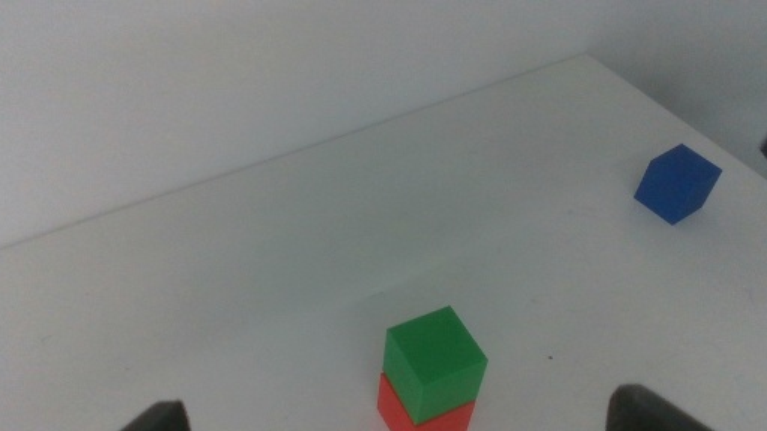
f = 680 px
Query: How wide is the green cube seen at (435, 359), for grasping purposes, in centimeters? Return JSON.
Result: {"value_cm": 6.6}
